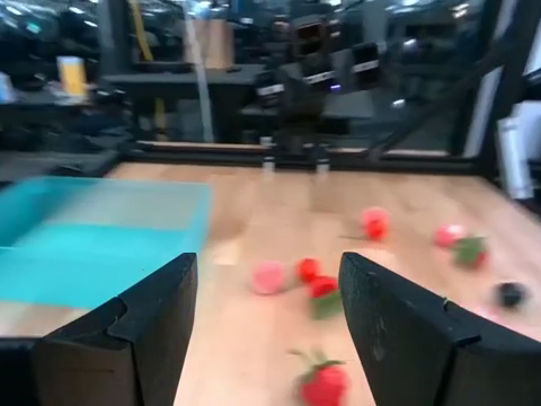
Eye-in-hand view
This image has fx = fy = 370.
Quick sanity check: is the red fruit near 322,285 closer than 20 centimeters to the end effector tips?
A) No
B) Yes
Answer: A) No
